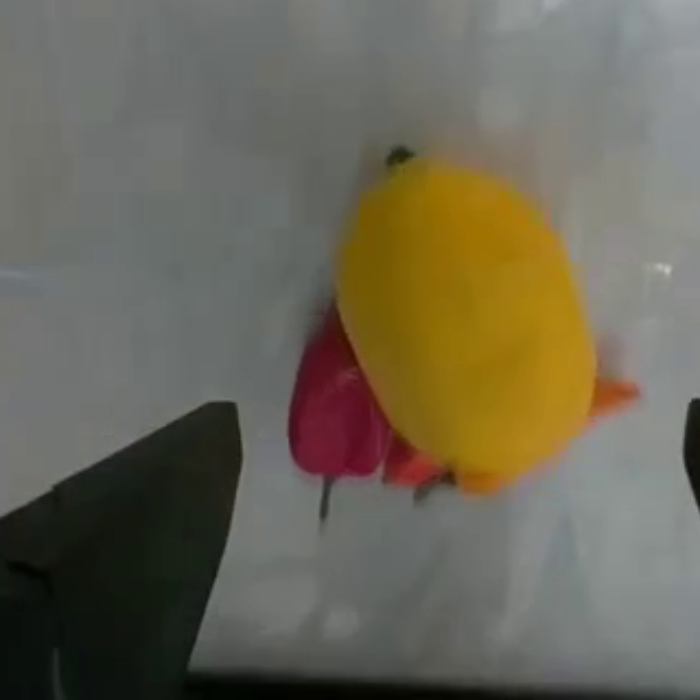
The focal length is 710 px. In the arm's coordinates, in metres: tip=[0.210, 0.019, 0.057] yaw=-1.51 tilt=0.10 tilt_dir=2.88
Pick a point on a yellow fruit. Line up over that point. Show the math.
Yellow fruit: pixel (460, 302)
Going straight down, the gripper lands at: (459, 401)
Error right in the image ≈ -0.001 m
Error up in the image ≈ 0.015 m
Image right, in the arm's axes = (cos(yaw), sin(yaw)) = (cos(-1.51), sin(-1.51)) = (0.061, -0.998)
Image up, in the arm's axes = (-sin(yaw), cos(yaw)) = (0.998, 0.061)
Move = error right · image right + error up · image up = -0.001 · (0.061, -0.998) + 0.015 · (0.998, 0.061) = (0.015, 0.002) m
Goal = tip + move = (0.210, 0.019) + (0.015, 0.002) = (0.225, 0.021) m
Distance to move = √(0.015² + 0.002²) = 0.015 m
Already lined up (within 0.02 m)? 0.015 < 0.02, so yes
